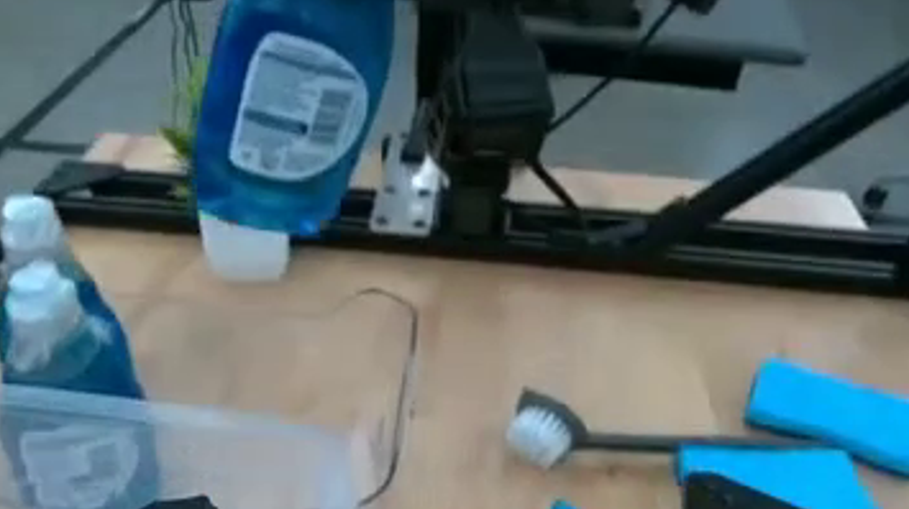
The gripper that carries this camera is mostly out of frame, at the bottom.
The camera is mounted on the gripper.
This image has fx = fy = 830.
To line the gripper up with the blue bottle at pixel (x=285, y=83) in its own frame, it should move 1.7 inches left and 1.9 inches up.
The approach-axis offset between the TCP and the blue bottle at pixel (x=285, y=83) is 9.9 inches.
